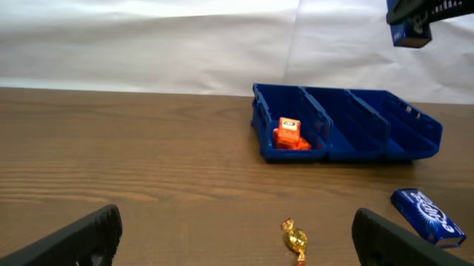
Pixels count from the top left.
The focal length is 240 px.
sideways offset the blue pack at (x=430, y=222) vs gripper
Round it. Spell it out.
Right by twenty-three centimetres.
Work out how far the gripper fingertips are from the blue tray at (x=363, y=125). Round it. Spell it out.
Forty-two centimetres.
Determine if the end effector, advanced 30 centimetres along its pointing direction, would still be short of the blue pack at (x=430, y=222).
No.
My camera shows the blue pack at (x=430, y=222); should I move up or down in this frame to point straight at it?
Down.
